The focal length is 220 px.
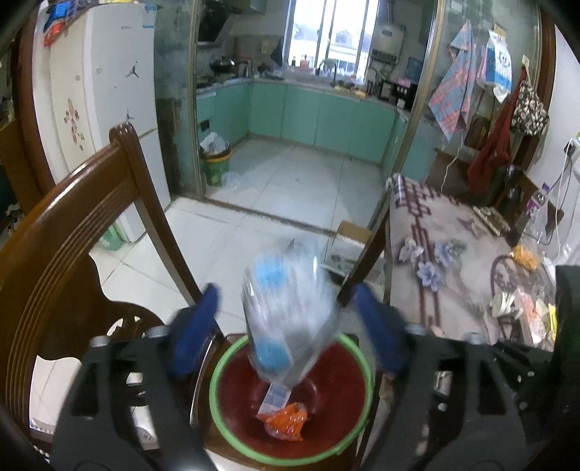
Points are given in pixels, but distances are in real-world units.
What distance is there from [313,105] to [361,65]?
99.2cm

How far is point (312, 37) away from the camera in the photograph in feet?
7.003

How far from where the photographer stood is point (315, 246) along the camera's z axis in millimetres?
1409

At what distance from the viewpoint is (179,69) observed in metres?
0.983

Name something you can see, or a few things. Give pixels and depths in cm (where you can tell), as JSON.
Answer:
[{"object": "blurred clear plastic wrapper", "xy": [288, 319]}, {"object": "orange packet", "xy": [286, 422]}, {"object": "wooden chair", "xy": [73, 232]}, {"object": "small white carton", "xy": [275, 396], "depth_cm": 39.4}, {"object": "round basin", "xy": [221, 366], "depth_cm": 27.7}]

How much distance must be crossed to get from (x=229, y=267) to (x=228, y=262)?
0.125 feet

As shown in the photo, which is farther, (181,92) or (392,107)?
(392,107)

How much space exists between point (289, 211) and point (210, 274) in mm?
741

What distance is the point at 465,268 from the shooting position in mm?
373

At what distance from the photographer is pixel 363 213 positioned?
1.741 metres

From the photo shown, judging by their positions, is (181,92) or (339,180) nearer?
(181,92)

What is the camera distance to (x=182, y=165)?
1.470m

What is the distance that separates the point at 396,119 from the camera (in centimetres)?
197.0

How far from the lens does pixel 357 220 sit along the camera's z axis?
5.444 ft

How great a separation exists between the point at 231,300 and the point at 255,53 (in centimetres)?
300.4

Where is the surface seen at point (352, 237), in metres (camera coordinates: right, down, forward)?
(0.360, 0.057, 1.225)

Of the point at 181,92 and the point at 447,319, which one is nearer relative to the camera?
the point at 447,319

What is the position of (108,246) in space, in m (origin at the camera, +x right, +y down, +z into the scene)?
(-1.186, 0.127, 1.109)
